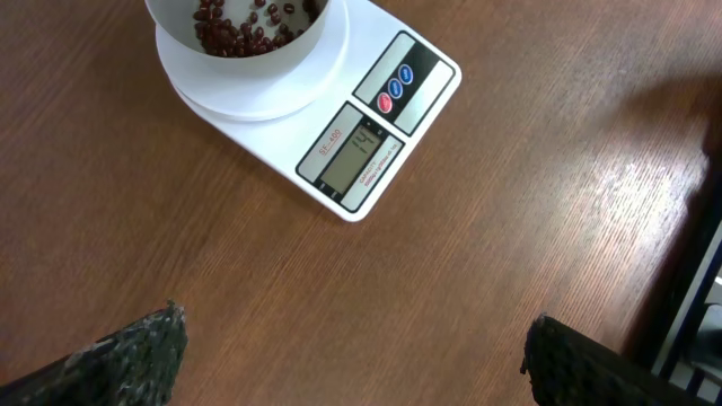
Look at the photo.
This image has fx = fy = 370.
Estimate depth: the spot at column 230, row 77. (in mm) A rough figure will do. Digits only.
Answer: 253
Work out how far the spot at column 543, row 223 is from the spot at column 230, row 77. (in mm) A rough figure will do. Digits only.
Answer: 260
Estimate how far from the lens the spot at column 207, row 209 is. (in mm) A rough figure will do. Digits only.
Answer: 289
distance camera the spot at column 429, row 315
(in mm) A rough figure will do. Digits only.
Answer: 278
